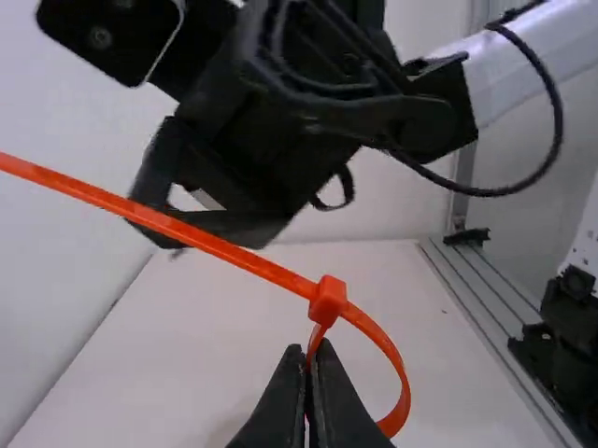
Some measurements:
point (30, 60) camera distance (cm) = 56.7
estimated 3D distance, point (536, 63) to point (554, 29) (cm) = 2.6
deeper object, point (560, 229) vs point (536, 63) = point (560, 229)
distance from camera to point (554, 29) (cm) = 24.5
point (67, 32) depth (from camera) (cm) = 14.0
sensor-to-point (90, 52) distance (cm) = 14.6
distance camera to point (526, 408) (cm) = 47.2
